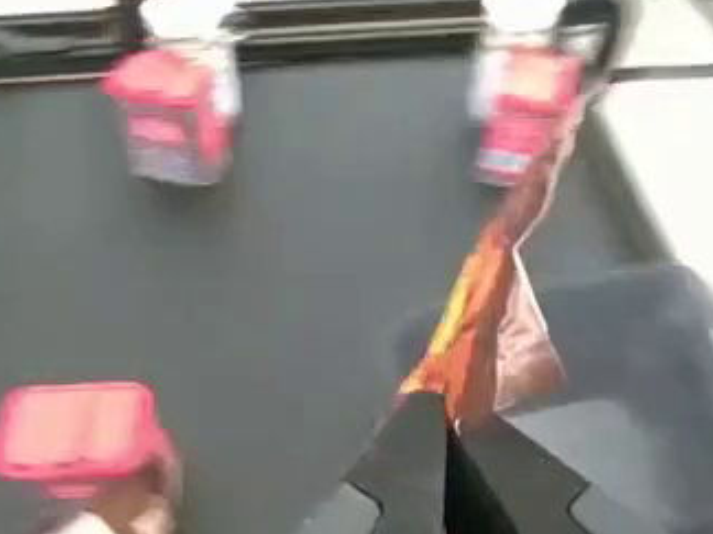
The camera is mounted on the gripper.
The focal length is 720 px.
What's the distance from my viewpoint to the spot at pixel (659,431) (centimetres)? Depth: 43.0 cm.
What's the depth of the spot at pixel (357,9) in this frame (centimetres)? Maybe 70.8 cm.
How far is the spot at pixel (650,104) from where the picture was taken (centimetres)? Around 204.9 cm.
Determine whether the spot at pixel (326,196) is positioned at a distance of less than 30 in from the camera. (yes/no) yes
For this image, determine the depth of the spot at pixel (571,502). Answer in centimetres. The spot at pixel (571,502) sits about 7.0 cm away.
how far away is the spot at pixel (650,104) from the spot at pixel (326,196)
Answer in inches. Approximately 69.7 in.
